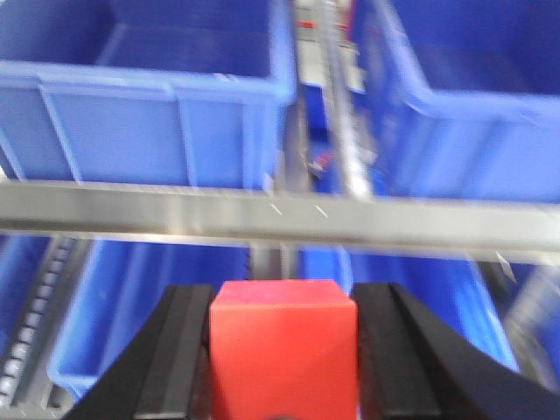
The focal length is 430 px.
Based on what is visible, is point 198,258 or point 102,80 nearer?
point 102,80

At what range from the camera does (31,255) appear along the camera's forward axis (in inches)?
39.53

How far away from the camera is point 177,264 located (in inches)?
42.55

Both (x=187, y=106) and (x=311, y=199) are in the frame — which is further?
(x=311, y=199)

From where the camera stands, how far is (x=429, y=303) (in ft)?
3.224

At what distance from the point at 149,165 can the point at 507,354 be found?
2.235 ft

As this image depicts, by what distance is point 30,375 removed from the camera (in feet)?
2.946

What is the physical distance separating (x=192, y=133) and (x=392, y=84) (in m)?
0.271

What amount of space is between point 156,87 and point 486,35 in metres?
0.689

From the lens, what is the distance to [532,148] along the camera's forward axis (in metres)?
0.501

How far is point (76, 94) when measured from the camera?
445 millimetres

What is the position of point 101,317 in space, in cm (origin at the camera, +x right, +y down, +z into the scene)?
(-38.4, 26.2, 93.6)

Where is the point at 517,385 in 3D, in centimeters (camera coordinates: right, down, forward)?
(3.7, 3.0, 6.9)

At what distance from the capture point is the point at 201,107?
0.459 metres

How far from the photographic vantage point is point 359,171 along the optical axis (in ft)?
2.039

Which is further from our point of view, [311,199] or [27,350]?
[27,350]

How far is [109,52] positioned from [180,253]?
514 millimetres

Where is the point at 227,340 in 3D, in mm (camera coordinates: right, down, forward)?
(-12, 33, 99)

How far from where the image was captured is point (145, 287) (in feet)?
3.413

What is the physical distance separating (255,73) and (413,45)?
0.318m

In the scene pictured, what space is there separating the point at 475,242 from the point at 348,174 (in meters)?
0.195

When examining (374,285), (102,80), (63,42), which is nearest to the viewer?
(374,285)

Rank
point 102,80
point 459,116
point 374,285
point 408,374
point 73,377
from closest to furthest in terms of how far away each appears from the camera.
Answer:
point 408,374
point 374,285
point 102,80
point 459,116
point 73,377
